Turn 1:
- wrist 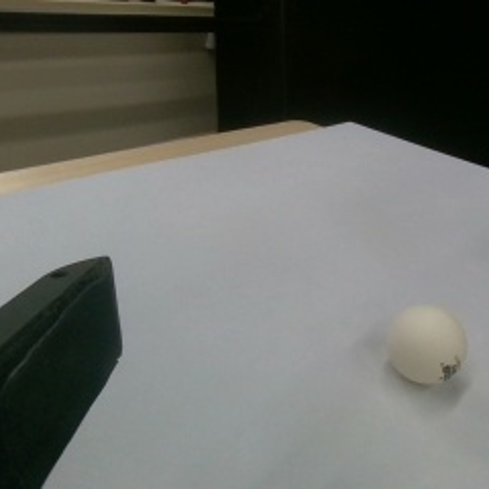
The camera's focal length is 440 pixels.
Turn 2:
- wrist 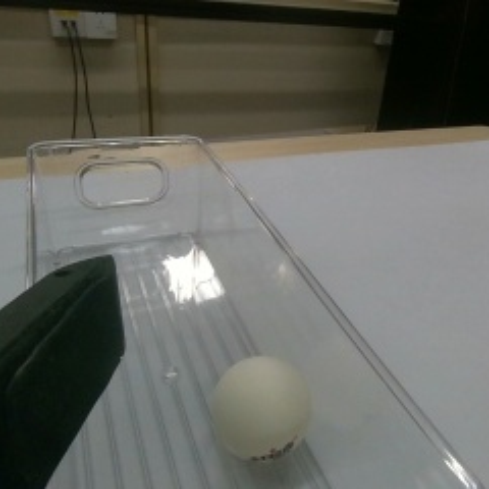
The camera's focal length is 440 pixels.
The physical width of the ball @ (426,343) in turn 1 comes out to 38 millimetres.
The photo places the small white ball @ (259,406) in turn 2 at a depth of 167 millimetres.
